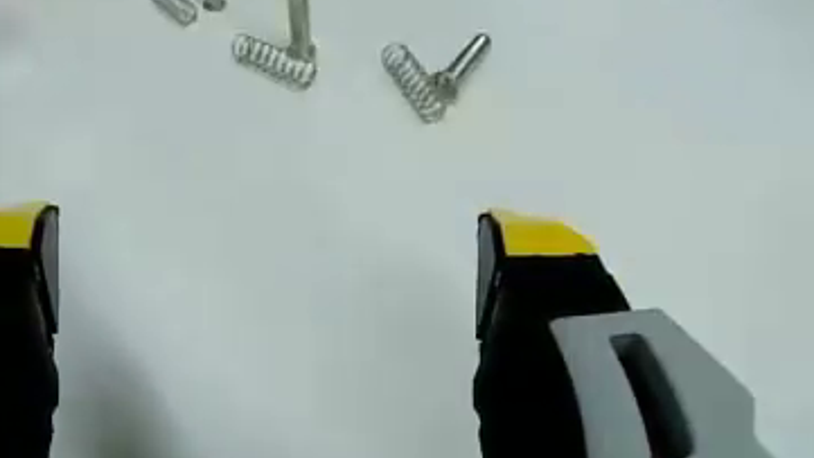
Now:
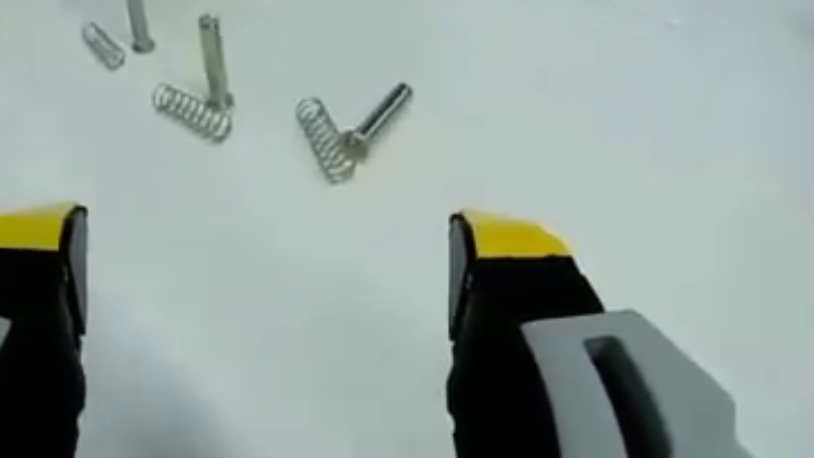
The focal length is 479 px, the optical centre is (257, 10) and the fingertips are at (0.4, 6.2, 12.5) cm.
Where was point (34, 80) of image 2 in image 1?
[100, 37]
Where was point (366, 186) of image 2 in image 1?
[457, 125]
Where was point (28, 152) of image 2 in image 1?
[90, 110]
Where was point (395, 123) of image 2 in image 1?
[479, 66]
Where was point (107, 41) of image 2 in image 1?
out of view
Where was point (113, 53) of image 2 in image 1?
[185, 9]
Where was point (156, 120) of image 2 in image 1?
[235, 70]
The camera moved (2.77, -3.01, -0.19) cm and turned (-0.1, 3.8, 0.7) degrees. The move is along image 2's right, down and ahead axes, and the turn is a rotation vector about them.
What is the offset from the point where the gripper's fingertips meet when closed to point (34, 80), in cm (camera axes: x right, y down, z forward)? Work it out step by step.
Same point in image 1: (100, 37)
Lens distortion: too large to triangulate
Estimated depth ~ 30.7 cm
Right of the camera ~ -15.5 cm
Down from the camera ~ 4.8 cm
Offset = (right, down, depth) - fingertips = (-15.5, 4.8, 30.7) - (0.4, 6.2, 12.5) = (-15.9, -1.4, 18.2) cm
Between the fingers? no
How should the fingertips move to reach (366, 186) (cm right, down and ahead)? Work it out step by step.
Same point in image 1: (457, 125)
Lens distortion: noticeable, but triangulation still works here
Without the rotation = (457, 125) rotated by (0.1, -3.8, -0.7) degrees = (422, 119)
Parallax in y = 119 - 186 = -67 px
Pixels from centre = 119 - 10 = 109 px
Depth = (focal length * move down - pixels from centre * move ahead) / parallax = (479 * (-3.01) - 109 * (-0.19)) / (-67) = (-1441.79 - (-20.71)) / (-67) = -1421.08 / (-67) = 21.2 cm
Right of the camera ~ 5.2 cm
Down from the camera ~ 8.3 cm
Offset = (right, down, depth) - fingertips = (5.2, 8.3, 21.2) - (0.4, 6.2, 12.5) = (4.8, 2.1, 8.7) cm
Between the fingers? no
